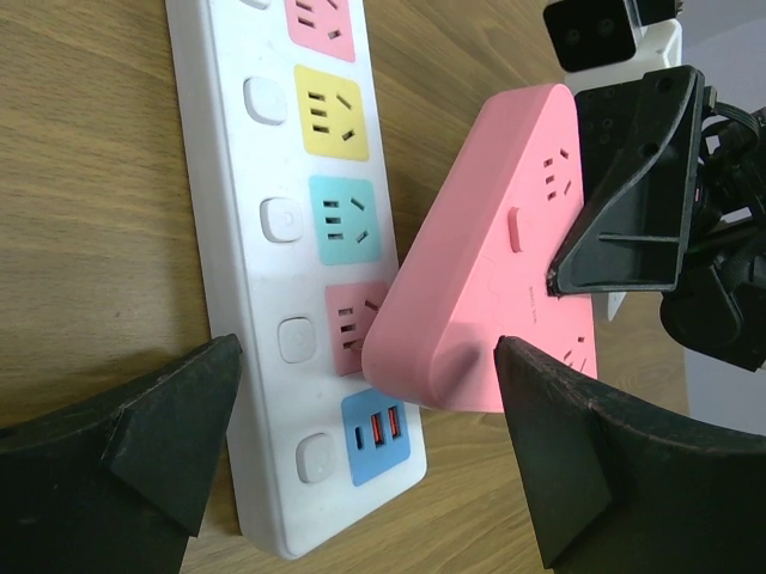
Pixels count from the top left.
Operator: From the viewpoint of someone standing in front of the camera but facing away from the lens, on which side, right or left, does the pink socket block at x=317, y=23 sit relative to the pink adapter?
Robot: left
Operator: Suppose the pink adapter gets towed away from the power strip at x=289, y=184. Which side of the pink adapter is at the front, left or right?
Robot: right
